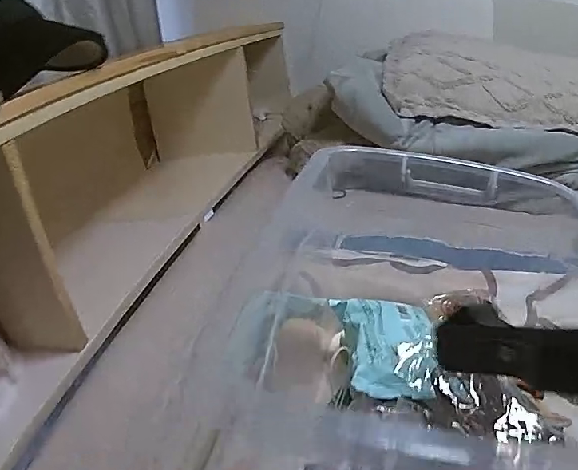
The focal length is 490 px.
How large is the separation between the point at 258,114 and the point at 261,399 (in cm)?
123.2

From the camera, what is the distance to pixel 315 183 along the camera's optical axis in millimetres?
392

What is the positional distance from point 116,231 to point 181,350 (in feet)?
1.152

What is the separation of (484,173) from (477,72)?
1.747 ft

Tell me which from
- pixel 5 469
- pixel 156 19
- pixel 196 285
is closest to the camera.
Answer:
pixel 5 469

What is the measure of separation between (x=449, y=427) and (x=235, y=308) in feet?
0.645

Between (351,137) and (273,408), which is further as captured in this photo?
(351,137)

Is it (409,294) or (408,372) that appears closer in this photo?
(408,372)

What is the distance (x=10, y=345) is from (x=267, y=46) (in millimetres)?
1059

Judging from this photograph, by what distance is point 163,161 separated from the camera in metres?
1.151

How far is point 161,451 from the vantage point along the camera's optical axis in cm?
39.3

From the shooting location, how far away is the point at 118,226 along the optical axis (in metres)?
0.824

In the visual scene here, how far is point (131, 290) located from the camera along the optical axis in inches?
24.18

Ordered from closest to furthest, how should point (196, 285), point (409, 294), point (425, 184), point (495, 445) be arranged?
1. point (495, 445)
2. point (425, 184)
3. point (409, 294)
4. point (196, 285)

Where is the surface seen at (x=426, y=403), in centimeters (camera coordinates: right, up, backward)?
(11.2, -13.1, -36.5)

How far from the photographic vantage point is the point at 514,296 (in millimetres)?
568

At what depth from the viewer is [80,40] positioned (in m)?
0.466

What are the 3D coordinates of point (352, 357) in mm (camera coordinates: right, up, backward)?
(54, -103, -406)

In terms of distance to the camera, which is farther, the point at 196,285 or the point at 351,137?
the point at 351,137

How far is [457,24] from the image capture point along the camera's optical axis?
1171 millimetres

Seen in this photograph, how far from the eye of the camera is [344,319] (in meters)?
0.473

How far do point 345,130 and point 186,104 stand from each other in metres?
0.378

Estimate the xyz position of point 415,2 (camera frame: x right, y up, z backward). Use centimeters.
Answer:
(32.7, 63.4, -117.4)
